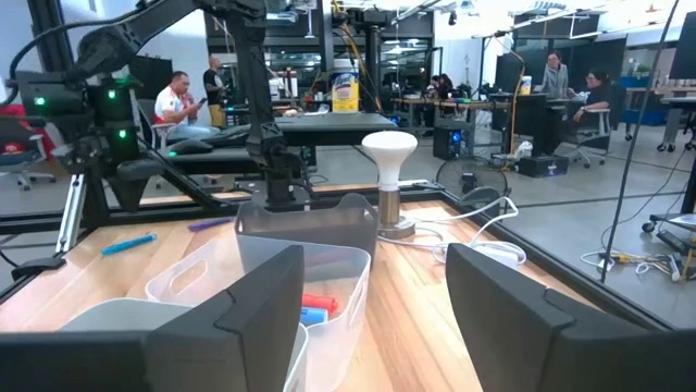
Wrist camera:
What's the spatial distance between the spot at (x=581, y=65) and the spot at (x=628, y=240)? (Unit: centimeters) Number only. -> 311.0
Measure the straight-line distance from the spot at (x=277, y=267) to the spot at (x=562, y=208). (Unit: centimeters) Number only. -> 365.6
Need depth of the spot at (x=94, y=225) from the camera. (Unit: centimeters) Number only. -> 68.2
